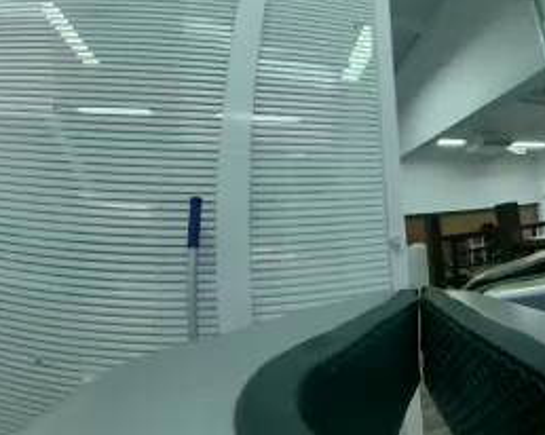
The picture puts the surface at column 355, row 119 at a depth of 38.7 in.
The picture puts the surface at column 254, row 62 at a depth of 38.8 in.
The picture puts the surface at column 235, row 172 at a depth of 38.2 in.
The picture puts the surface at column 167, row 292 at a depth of 38.4 in.
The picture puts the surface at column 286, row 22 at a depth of 39.0 in.
